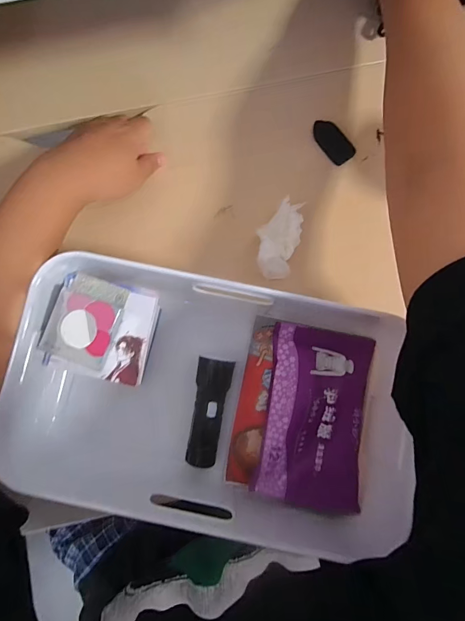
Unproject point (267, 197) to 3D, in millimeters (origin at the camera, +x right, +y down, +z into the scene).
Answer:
(36, -117, 359)

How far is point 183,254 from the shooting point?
0.337 meters

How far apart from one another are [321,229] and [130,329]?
21.3 cm

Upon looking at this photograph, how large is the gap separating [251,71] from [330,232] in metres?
0.205

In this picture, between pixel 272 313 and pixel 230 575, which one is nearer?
pixel 230 575

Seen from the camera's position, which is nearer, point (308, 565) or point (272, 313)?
point (308, 565)

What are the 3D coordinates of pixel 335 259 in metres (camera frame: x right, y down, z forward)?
(0.102, -0.051, 0.347)

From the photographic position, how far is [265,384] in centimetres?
32.4

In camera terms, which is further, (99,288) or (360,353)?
(360,353)

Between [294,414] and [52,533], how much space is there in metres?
0.459

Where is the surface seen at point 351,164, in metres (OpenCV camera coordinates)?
(0.122, -0.151, 0.361)

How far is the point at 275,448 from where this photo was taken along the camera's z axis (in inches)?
11.77

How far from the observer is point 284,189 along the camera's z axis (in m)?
0.360

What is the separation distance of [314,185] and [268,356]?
0.184m

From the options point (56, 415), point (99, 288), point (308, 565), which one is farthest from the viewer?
point (56, 415)

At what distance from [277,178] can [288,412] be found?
0.765 ft

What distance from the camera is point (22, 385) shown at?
26.1 centimetres

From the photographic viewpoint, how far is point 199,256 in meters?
0.344

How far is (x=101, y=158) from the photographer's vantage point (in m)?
0.283

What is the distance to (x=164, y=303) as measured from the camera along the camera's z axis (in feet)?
1.083

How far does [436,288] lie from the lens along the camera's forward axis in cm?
24.9

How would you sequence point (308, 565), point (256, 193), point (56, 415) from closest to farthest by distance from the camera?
point (308, 565), point (56, 415), point (256, 193)

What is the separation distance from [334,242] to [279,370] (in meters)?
0.141
